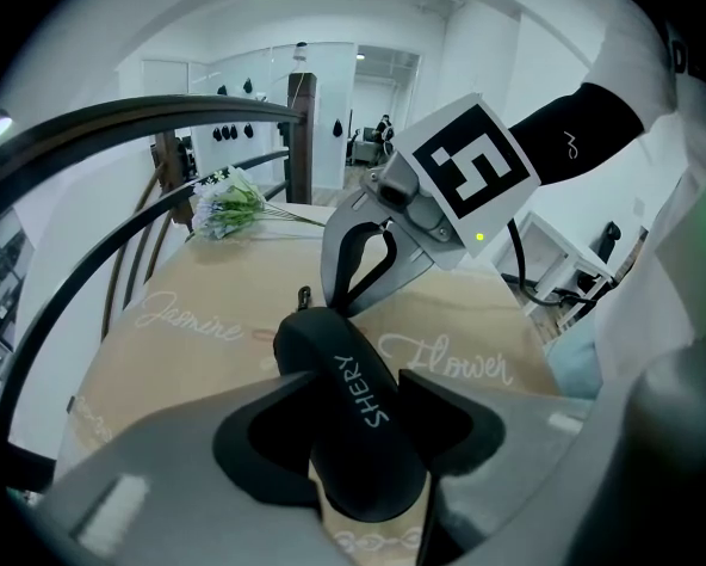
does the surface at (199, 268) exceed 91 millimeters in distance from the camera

Yes.

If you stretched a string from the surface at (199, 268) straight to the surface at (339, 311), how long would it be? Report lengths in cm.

Best guess: 22.4 centimeters.

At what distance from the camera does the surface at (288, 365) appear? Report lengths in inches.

About 4.3 inches.

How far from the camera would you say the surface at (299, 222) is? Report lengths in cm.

It's about 33.3 centimeters away.

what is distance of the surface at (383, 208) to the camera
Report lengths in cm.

I'd estimate 13.6 centimeters.

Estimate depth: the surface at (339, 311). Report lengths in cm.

Roughly 16.6 centimeters.

